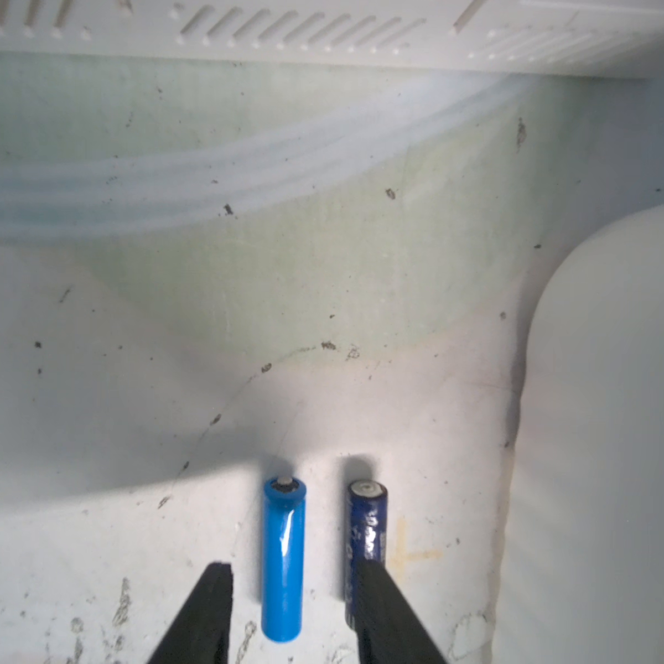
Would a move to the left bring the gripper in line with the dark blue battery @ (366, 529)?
No

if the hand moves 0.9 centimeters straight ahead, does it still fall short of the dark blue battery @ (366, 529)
Yes

